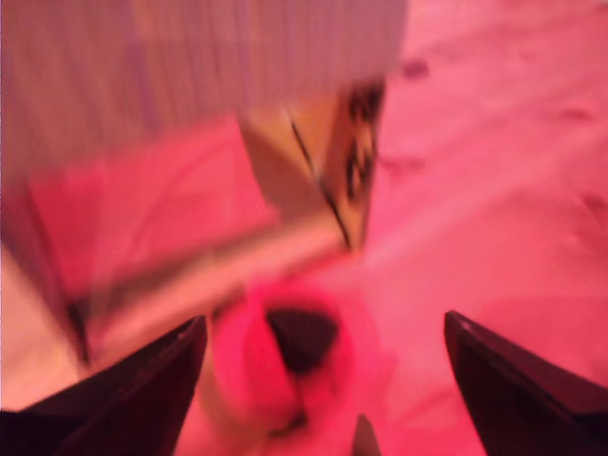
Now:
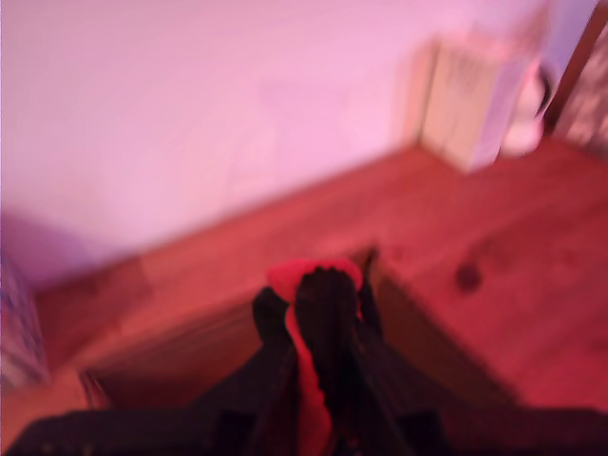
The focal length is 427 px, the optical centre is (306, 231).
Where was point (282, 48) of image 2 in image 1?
out of view
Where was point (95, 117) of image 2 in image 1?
out of view
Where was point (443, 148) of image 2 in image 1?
out of view
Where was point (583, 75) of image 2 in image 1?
out of view
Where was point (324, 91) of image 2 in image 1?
out of view
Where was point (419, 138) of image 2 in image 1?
out of view
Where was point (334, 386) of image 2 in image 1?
moved
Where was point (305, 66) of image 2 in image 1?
out of view
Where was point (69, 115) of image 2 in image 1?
out of view
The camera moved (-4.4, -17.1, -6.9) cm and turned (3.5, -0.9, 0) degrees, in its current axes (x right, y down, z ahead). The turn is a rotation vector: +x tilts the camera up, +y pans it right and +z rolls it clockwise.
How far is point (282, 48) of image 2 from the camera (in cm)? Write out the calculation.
Match in image 1: out of view, so can't triangulate
Depth ≈ 44.9 cm
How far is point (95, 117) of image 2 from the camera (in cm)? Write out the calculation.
Match in image 1: out of view, so can't triangulate
Depth ≈ 39.1 cm
